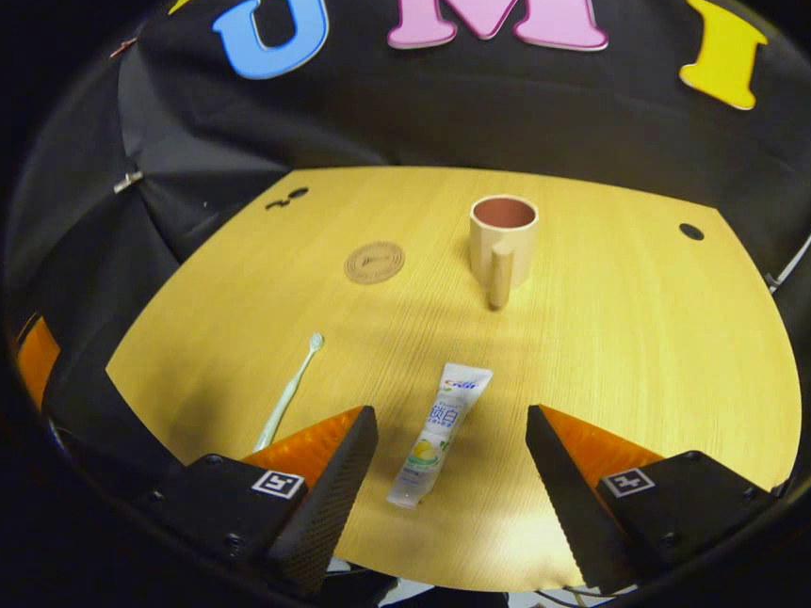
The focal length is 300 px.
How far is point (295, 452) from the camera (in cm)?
8.8
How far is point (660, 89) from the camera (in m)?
0.331
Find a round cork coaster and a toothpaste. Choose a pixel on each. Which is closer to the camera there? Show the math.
Round cork coaster: at (375, 261), depth ≈ 43.5 cm
Toothpaste: at (462, 380), depth ≈ 26.4 cm
Comparison: 26.4 < 43.5
Closer to the camera: toothpaste
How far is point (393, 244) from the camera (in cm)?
46.3
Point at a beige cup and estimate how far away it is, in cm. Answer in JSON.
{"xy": [505, 216], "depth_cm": 37.3}
